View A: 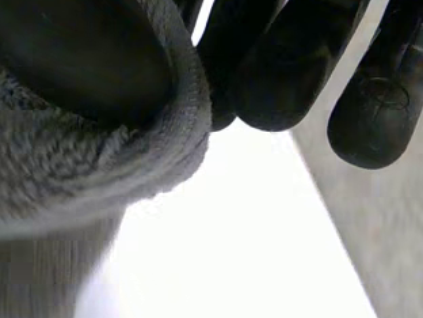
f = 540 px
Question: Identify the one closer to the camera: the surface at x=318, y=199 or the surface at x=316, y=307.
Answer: The surface at x=316, y=307.

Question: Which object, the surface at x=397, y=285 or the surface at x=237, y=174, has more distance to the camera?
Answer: The surface at x=397, y=285.

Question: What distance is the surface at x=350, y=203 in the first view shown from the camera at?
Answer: ~609 millimeters.

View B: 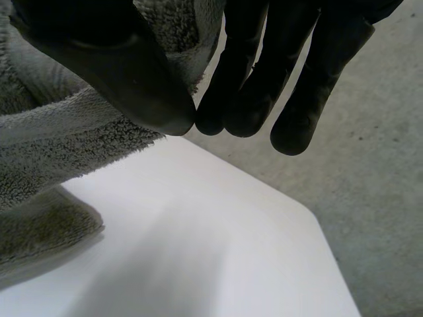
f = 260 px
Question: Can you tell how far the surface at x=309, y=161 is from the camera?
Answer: ~636 millimeters.

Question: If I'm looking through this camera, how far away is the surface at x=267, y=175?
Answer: ~664 millimeters.

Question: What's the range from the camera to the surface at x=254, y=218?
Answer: ~471 millimeters.

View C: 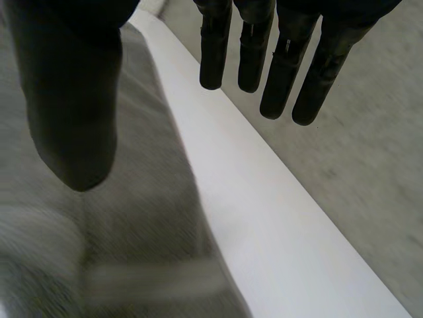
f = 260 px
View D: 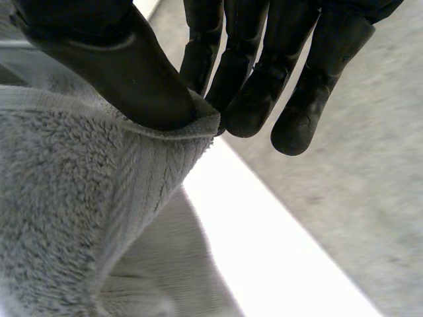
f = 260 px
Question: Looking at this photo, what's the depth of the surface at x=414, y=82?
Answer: ~542 millimeters.

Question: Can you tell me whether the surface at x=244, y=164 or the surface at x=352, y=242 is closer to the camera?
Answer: The surface at x=352, y=242.

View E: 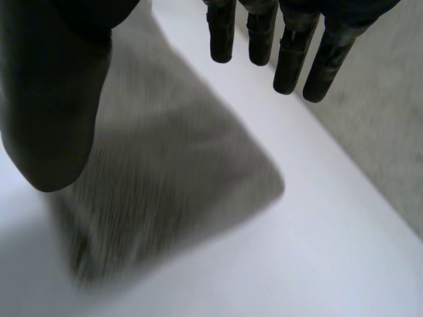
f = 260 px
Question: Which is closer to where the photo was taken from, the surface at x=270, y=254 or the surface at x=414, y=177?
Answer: The surface at x=270, y=254.

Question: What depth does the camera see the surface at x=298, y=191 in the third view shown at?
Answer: ~615 millimeters.

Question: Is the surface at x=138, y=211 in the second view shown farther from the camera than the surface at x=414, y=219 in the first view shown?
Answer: No.

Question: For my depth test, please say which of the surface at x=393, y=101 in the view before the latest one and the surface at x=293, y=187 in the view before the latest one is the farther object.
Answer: The surface at x=293, y=187 in the view before the latest one.

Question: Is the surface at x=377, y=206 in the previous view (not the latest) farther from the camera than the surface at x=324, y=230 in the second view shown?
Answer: No.

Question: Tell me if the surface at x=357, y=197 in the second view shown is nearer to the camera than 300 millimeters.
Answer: No.

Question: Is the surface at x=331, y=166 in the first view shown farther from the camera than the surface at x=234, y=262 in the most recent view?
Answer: Yes.

